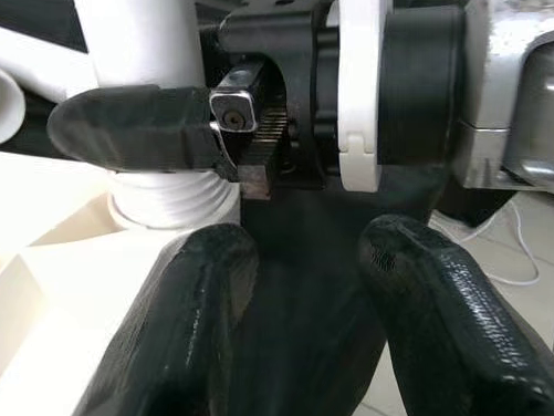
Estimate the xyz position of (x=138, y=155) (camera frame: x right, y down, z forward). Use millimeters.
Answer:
(-44, -17, 143)

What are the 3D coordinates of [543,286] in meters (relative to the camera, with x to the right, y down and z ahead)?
(0.555, 0.163, 0.938)

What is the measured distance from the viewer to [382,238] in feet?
0.296

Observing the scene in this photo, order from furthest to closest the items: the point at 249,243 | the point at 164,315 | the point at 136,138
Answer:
1. the point at 136,138
2. the point at 249,243
3. the point at 164,315

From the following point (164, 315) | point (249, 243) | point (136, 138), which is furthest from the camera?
point (136, 138)

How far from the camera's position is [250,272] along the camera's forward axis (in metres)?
0.093

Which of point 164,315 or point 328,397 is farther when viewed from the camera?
point 328,397

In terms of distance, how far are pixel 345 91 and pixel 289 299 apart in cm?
11.8

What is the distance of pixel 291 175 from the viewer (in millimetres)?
138

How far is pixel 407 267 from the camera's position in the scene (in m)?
0.077

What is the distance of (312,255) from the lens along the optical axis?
226 mm

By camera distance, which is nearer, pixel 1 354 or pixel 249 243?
pixel 249 243

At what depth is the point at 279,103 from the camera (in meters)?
0.128

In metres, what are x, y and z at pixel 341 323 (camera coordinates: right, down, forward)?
(0.028, 0.051, 0.198)

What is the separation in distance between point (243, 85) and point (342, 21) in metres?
0.029

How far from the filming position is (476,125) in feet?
0.358

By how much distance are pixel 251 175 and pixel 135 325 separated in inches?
2.66

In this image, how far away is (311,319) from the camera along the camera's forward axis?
0.200 metres

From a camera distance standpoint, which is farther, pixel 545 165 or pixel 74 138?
pixel 74 138

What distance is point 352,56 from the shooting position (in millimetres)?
111

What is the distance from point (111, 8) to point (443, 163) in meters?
0.110

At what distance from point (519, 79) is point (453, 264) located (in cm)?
5.5

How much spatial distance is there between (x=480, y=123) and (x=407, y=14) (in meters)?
0.034
